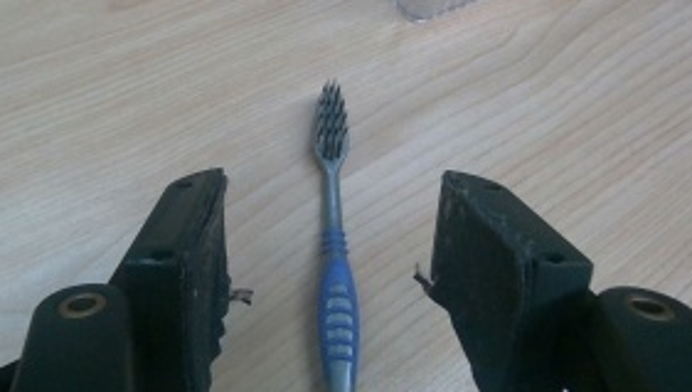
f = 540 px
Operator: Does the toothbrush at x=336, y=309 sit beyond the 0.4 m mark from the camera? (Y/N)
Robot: N
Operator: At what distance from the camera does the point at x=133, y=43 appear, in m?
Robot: Roughly 0.210 m
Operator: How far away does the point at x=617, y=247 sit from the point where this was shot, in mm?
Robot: Roughly 208 mm
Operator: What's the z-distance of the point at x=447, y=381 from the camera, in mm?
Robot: Roughly 177 mm
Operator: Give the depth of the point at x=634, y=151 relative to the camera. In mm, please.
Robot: Roughly 228 mm
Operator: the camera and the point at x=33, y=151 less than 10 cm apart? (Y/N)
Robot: N
